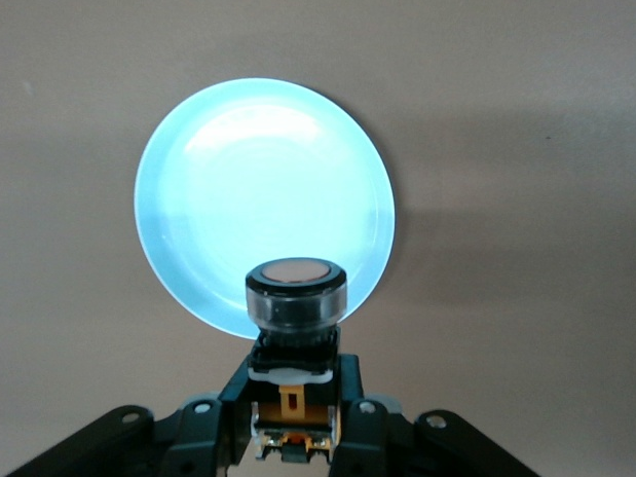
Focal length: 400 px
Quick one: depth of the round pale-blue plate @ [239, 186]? 28.5 cm
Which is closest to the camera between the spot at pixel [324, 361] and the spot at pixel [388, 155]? the spot at pixel [324, 361]
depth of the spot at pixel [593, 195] 25.8 cm
